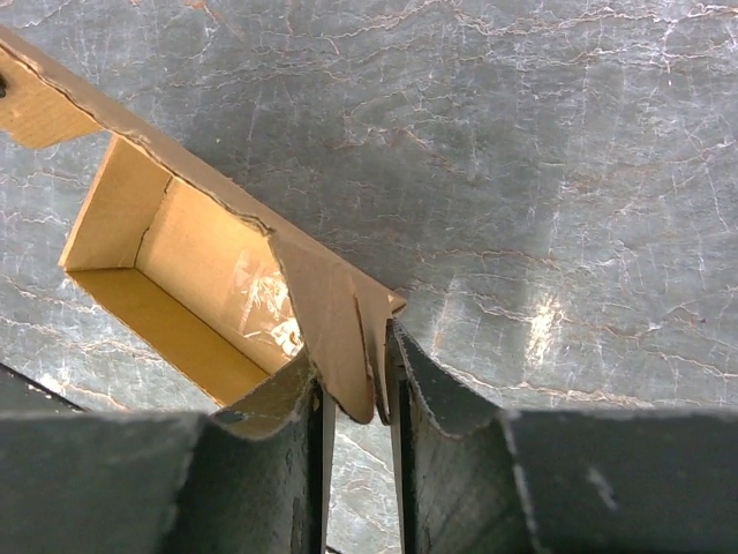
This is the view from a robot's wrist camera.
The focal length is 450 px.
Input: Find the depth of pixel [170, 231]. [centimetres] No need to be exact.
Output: 30 centimetres
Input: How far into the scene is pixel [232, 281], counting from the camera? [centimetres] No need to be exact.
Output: 28 centimetres
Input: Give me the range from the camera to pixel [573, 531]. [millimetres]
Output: 29 millimetres
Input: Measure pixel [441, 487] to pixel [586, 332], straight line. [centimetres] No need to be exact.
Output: 21 centimetres
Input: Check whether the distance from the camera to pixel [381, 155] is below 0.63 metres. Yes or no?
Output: yes
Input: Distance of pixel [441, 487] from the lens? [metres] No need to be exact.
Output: 0.05 metres
